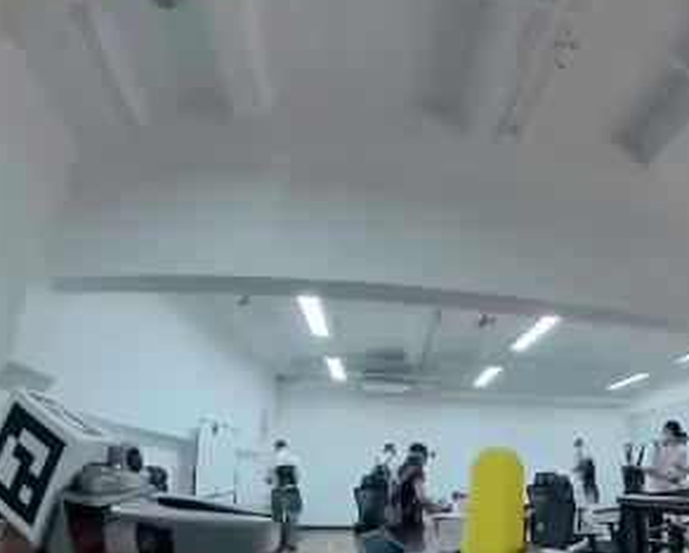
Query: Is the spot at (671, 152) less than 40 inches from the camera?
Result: nope
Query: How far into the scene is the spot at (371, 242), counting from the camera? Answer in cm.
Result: 203.9 centimeters
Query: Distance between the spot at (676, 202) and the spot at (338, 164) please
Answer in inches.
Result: 104.6 inches
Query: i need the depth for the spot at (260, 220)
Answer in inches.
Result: 85.4 inches
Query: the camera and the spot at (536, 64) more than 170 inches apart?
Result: nope
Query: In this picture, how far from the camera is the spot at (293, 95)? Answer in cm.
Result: 255.5 centimeters
